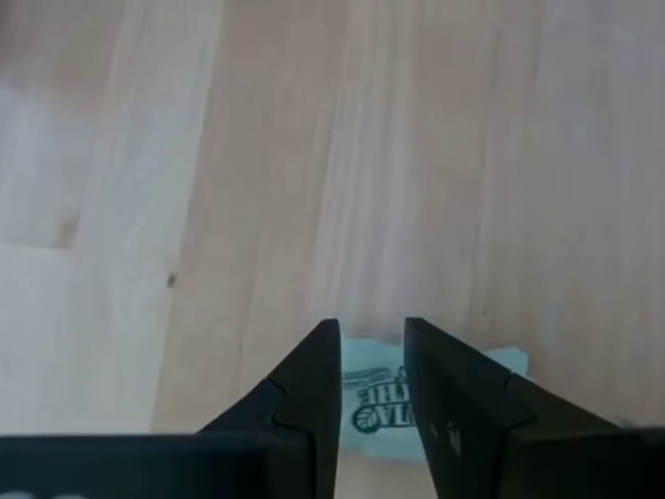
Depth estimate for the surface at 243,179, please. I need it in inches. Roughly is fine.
approximately 6 in
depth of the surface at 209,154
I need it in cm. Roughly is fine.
approximately 15 cm
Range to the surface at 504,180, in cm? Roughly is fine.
approximately 13 cm
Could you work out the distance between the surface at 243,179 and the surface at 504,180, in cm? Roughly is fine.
approximately 8 cm
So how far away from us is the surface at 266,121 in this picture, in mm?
approximately 150 mm
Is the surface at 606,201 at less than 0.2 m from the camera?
yes
